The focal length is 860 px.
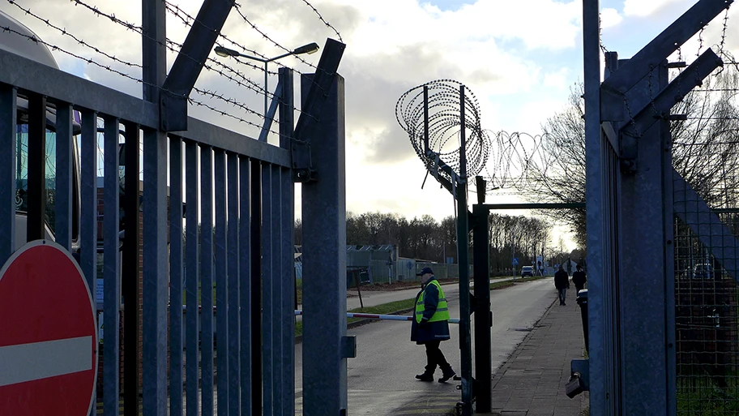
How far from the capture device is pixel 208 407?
3.19 metres

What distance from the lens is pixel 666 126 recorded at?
4203mm

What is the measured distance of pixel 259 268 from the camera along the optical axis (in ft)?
11.8

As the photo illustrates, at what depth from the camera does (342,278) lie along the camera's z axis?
4234mm

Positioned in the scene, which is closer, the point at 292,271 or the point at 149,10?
the point at 149,10

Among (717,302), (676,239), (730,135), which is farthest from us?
(730,135)

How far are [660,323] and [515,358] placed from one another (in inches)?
441

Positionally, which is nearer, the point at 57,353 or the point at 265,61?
the point at 57,353

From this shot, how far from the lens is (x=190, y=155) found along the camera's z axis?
3.06m

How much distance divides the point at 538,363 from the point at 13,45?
11067 mm

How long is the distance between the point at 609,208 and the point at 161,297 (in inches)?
76.5

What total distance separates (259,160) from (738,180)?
4.36m

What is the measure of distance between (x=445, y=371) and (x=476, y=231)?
451 centimetres

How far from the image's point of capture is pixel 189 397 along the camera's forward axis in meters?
3.08

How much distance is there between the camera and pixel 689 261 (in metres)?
5.84

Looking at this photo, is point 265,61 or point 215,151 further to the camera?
point 265,61

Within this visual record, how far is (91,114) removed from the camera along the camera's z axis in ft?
8.07

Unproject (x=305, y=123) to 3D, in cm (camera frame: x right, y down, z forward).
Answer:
(-31, -41, 418)

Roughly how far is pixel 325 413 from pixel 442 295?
851 cm

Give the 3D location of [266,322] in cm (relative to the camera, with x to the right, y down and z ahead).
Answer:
(-44, 49, 371)

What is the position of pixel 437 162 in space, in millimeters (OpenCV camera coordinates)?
(620, -411, 7812)

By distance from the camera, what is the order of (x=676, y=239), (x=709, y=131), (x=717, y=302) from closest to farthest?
(x=676, y=239) → (x=717, y=302) → (x=709, y=131)

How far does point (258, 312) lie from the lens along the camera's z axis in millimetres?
3596
